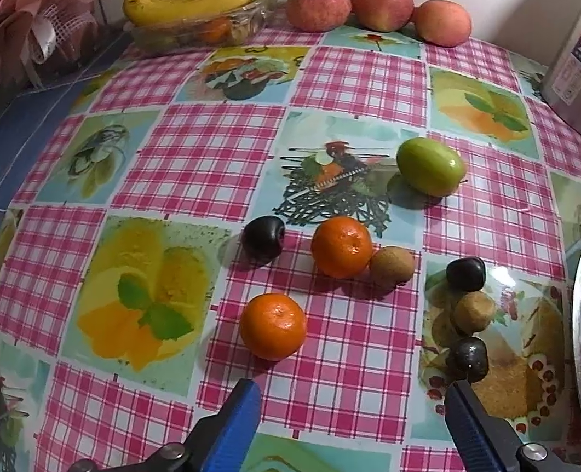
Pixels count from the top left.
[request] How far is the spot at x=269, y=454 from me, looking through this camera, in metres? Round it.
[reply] 0.15 metres.
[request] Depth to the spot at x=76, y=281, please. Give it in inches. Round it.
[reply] 9 inches.
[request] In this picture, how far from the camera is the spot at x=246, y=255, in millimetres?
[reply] 218 millimetres.
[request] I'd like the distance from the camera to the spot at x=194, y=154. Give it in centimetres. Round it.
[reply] 27 centimetres.
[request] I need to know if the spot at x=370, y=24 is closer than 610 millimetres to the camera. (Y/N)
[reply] Y.
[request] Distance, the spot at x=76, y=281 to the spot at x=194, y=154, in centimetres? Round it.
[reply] 14 centimetres.
